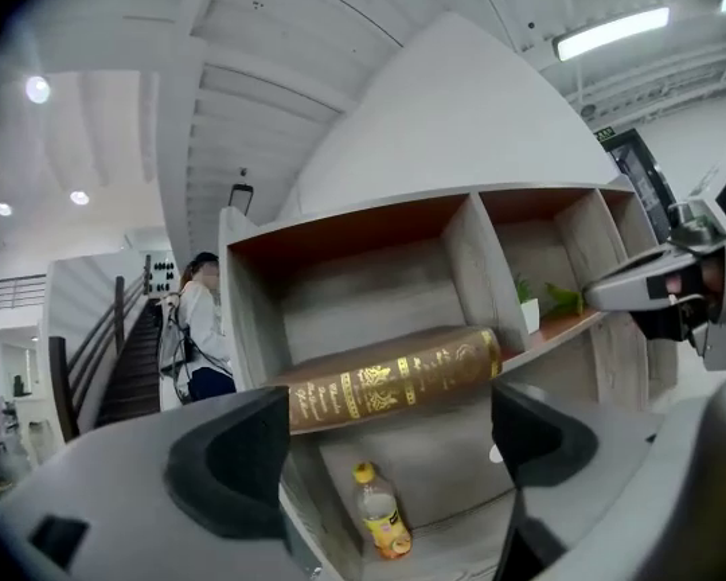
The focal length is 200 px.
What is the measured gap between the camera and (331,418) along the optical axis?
0.503ft

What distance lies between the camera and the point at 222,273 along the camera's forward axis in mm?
210

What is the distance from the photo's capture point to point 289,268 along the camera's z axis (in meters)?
0.335

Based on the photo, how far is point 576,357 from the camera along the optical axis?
27.4cm

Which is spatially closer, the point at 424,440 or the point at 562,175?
the point at 424,440

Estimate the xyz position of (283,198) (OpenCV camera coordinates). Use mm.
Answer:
(-983, -1099, 2289)

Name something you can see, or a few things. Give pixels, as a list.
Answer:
- person [202, 330]

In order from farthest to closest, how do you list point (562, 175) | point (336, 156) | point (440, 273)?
point (336, 156)
point (562, 175)
point (440, 273)

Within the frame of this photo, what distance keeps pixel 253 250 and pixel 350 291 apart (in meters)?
0.158

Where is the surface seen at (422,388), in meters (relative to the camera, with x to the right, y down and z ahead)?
(0.047, 0.080, 0.151)

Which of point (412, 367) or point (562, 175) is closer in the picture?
point (412, 367)

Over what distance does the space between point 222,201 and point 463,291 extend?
2666mm

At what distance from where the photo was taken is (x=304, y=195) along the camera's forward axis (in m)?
1.885

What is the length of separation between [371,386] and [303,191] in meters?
2.135

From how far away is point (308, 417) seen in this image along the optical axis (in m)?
0.154

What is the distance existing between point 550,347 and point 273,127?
83.43 inches

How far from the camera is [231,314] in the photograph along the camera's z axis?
0.203 m

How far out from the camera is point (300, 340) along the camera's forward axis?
1.070 feet
